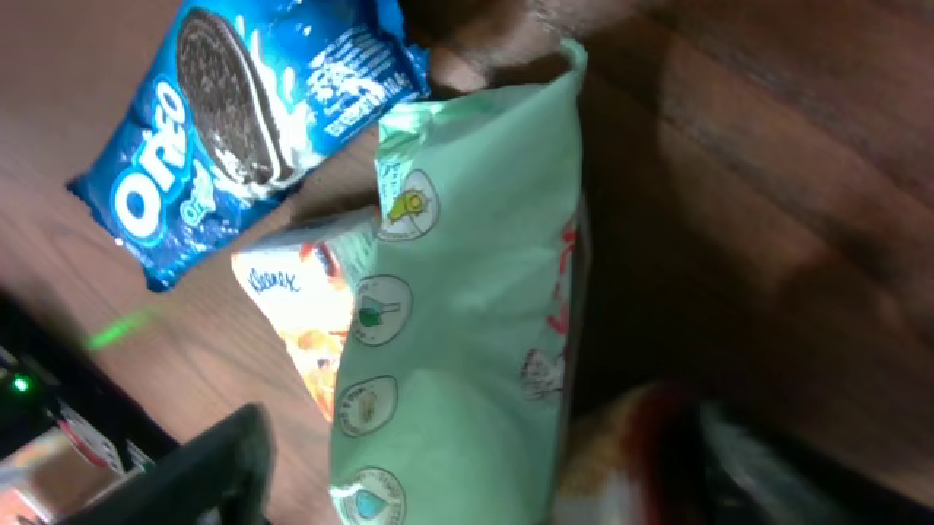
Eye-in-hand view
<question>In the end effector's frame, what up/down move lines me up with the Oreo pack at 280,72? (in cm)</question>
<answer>It's 6.5 cm up.</answer>
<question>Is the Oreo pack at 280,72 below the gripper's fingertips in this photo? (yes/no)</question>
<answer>No.</answer>
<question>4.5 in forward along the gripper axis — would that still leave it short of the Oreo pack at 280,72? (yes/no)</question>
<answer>no</answer>
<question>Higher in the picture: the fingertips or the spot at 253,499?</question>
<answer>In the picture, the fingertips appear higher than the spot at 253,499.</answer>
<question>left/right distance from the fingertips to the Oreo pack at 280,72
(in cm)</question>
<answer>Approximately 4.3 cm to the left.</answer>
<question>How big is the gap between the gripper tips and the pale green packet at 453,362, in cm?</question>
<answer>Close to 2.1 cm.</answer>
